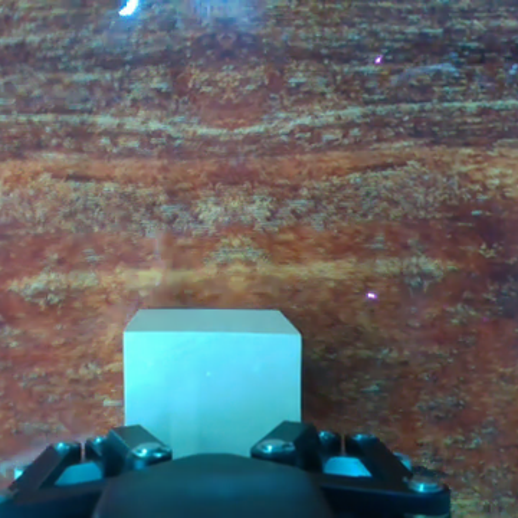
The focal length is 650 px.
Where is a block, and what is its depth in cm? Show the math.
Position in the image: (210, 359)
Opposite edges: (124, 383), (300, 383)
Size in pixels = 300 - 124 = 176 px
Physical size ≈ 4.8 cm
Depth = focal length × physical size / size in pixels = 650 × 4.8 / 176 = 17.7 cm
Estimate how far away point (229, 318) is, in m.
0.211
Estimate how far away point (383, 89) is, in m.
0.279
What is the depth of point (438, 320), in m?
0.281
